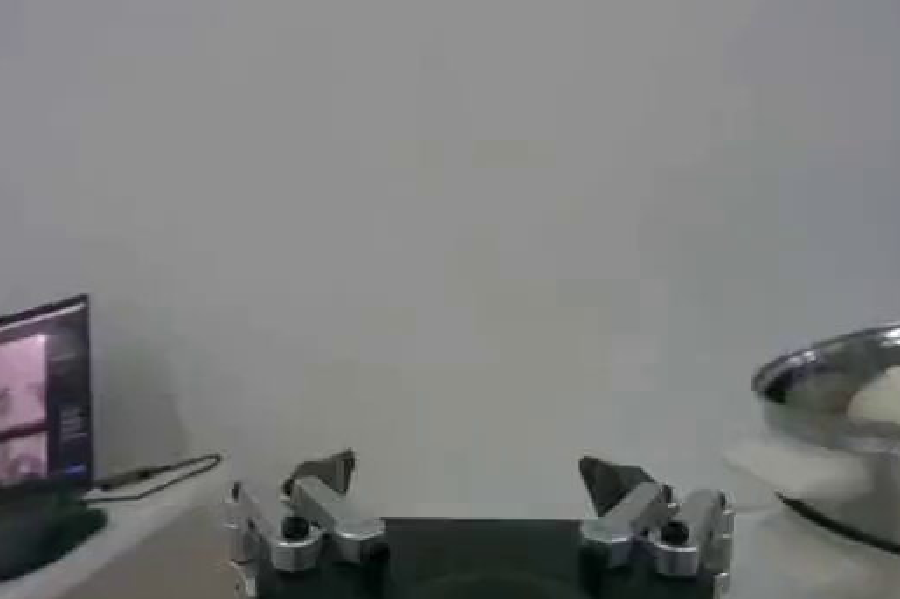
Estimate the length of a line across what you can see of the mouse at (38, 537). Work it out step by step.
Real span ≈ 4.1 cm
Edges: (32, 519), (49, 563)
Span in pixels = sqrt((49 - 32)^2 + (563 - 519)^2) = 47 px
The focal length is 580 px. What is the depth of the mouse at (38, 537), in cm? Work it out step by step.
Distance = focal length * real span / span in pixels = 580 * 4.1 / 47 = 50.6 cm
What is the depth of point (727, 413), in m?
0.686
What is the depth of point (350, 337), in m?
0.774
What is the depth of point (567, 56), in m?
0.687
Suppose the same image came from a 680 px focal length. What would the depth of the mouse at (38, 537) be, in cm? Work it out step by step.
Distance = focal length * real span / span in pixels = 680 * 4.1 / 47 = 59.3 cm
